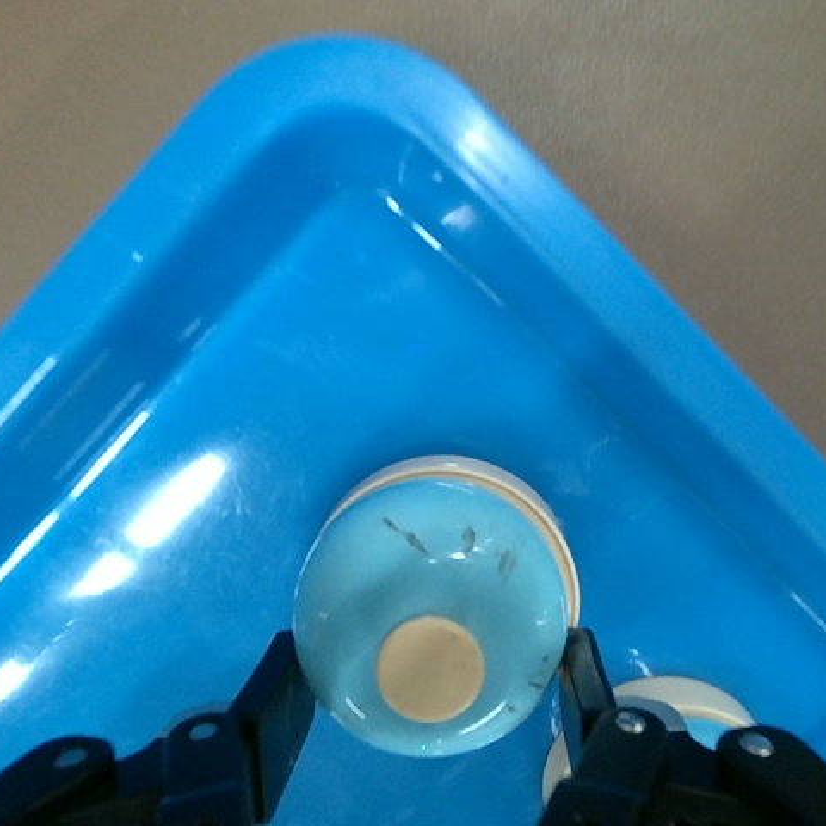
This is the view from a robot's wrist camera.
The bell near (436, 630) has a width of 5.5 cm.
